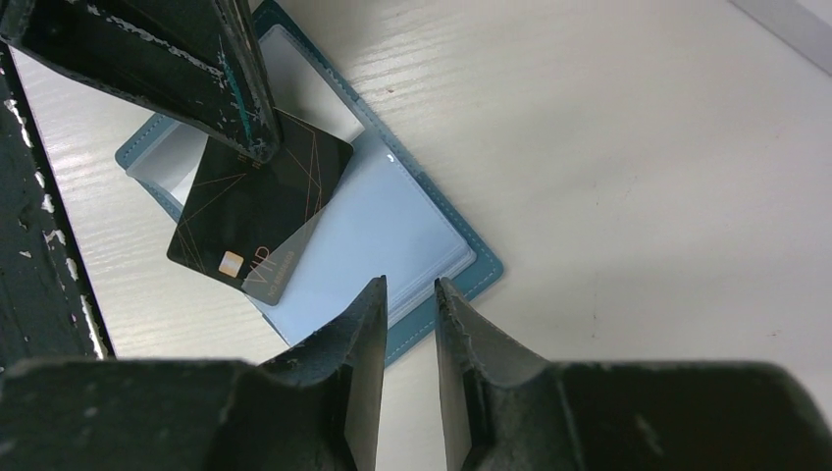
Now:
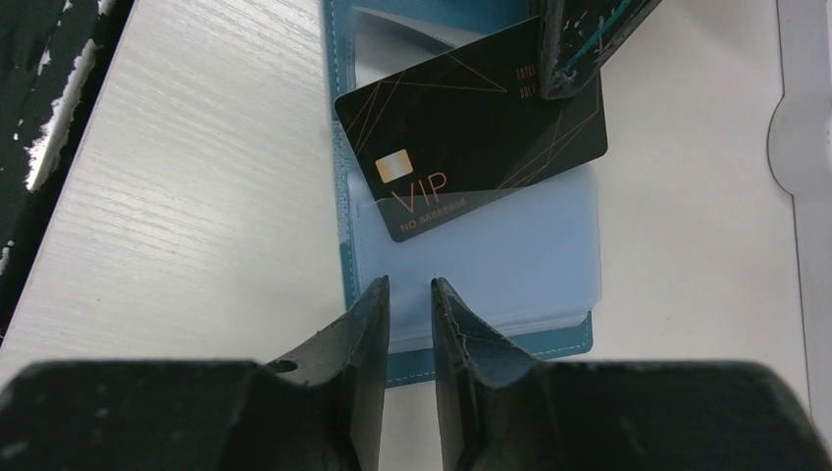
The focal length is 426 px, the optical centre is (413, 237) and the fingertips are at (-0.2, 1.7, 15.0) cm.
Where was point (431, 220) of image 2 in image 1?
[282, 278]
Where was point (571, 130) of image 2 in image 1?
[311, 154]
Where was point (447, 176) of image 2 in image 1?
[265, 245]
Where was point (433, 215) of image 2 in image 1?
[280, 274]
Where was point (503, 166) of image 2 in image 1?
[295, 210]
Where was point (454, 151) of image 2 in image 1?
[255, 228]
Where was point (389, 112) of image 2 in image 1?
[197, 240]
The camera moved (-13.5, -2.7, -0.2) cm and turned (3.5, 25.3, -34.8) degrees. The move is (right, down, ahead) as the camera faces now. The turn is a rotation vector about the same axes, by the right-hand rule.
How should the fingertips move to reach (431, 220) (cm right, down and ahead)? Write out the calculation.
Match in image 1: (282, 278)
Lens distortion: small
With the camera's turn undone = (282, 278) rotated by (-3.5, -25.3, 34.8) degrees = (28, 145)
Shift in x = 28 − 431 = -403 px
Pixels from centre = 28 − 413 = -385 px
Depth = (focal length × move right − pixels from centre × move ahead) / shift = (426 × (-13.5) − (-385) × (-0.2)) / (-403) = (-5751 − 77) / (-403) = -5828 / (-403) = 14.5 cm
Right of the camera = (x − centre x) × depth / focal length = (431 − 413) × 14.5 / 426 = 0.6 cm
Down from the camera = (y − centre y) × depth / focal length = (220 − 237) × 14.5 / 426 = -0.6 cm
From the fingertips = (right, down, depth) − fingertips = (0.6, -0.6, 14.5) − (-0.2, 1.7, 15.0) = (0.8, -2.3, -0.5) cm
Is that point where the fingertips would close? maybe
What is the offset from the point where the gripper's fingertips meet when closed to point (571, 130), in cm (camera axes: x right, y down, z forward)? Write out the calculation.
Match in image 1: (311, 154)
Lens distortion: small
With the camera's turn undone = (311, 154) rotated by (-3.5, -25.3, 34.8) degrees = (168, 53)
Shift in x = 168 − 571 = -403 px
Pixels from centre = 168 − 413 = -245 px
Depth = (focal length × move right − pixels from centre × move ahead) / shift = (426 × (-13.5) − (-245) × (-0.2)) / (-403) = (-5751 − 49) / (-403) = -5800 / (-403) = 14.4 cm
Right of the camera = (x − centre x) × depth / focal length = (571 − 413) × 14.4 / 426 = 5.3 cm
Down from the camera = (y − centre y) × depth / focal length = (130 − 237) × 14.4 / 426 = -3.6 cm
From the fingertips = (right, down, depth) − fingertips = (5.3, -3.6, 14.4) − (-0.2, 1.7, 15.0) = (5.5, -5.3, -0.6) cm
Is that point where the fingertips would close? no
